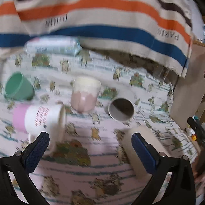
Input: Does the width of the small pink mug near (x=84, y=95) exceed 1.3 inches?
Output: yes
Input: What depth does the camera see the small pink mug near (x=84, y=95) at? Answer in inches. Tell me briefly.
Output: About 10.2 inches from the camera.
